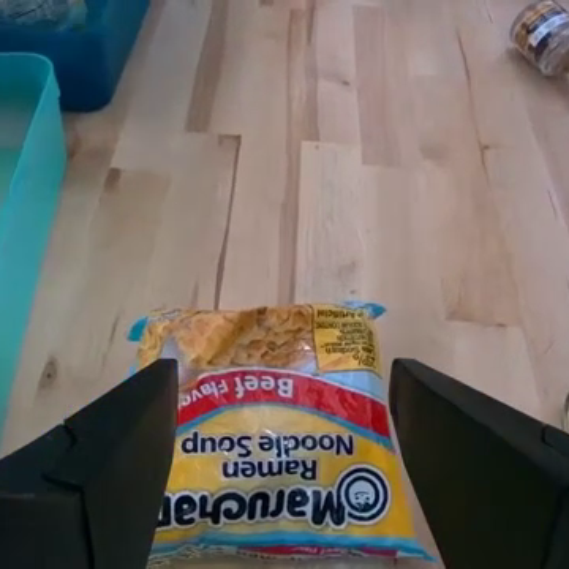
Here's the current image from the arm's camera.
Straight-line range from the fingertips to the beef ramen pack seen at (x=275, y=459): one hundred two millimetres.
